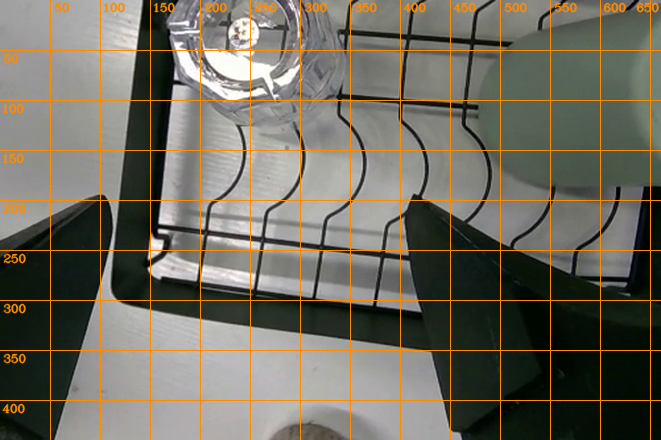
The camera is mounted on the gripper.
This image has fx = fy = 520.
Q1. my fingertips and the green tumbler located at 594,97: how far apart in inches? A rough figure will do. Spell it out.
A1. Five inches

